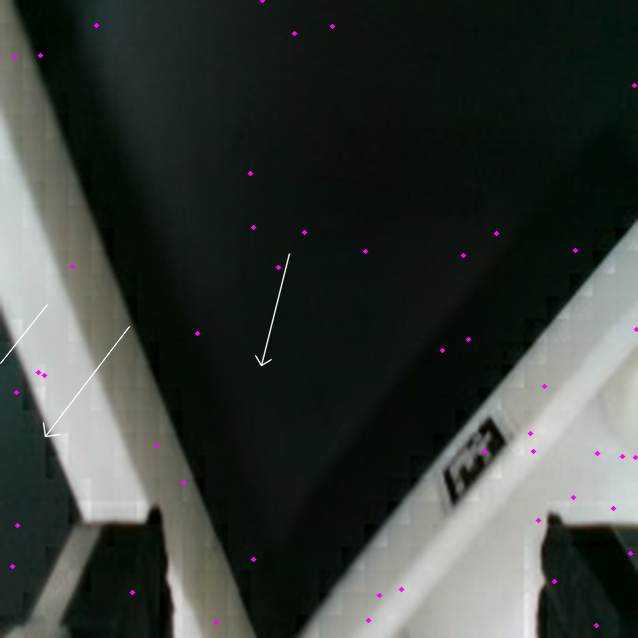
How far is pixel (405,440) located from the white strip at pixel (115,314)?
111 millimeters
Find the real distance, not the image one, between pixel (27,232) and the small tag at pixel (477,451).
152 millimeters
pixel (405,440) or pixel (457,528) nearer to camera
pixel (457,528)
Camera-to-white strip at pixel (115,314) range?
167 millimeters
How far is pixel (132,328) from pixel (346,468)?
87 millimeters
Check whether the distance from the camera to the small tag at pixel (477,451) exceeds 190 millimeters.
no
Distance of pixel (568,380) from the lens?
134 millimeters
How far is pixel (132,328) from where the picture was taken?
174 millimeters
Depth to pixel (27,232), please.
146 millimeters
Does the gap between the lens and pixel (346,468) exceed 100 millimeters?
yes
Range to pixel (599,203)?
156 millimeters
